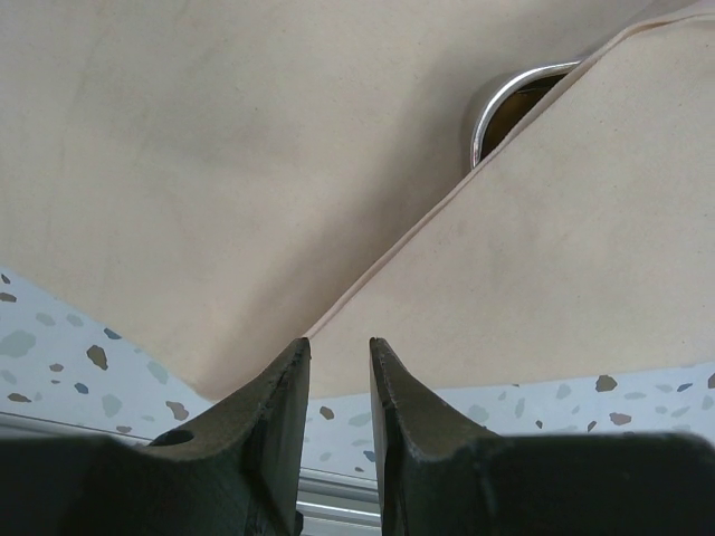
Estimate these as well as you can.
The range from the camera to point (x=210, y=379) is 28.0 centimetres.
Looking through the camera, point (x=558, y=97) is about 16.5 centimetres away.
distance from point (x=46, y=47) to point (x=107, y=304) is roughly 13.1 centimetres
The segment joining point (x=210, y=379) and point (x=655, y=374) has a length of 30.8 centimetres.
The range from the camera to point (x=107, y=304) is 24.7 centimetres.
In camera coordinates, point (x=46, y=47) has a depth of 18.5 centimetres.
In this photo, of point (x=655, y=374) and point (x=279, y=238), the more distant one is point (x=655, y=374).
